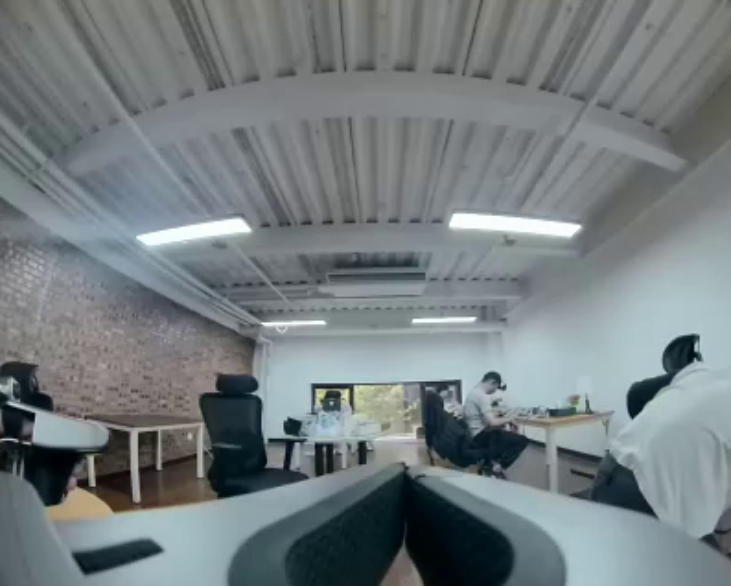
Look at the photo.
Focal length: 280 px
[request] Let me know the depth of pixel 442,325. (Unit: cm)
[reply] It's 529cm away.
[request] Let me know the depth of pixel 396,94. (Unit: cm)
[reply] It's 146cm away.
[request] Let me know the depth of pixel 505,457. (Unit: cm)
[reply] It's 214cm away.
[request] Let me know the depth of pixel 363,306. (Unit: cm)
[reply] It's 534cm away.
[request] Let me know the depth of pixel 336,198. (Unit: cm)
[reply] It's 274cm away.
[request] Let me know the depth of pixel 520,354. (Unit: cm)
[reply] It's 441cm away.
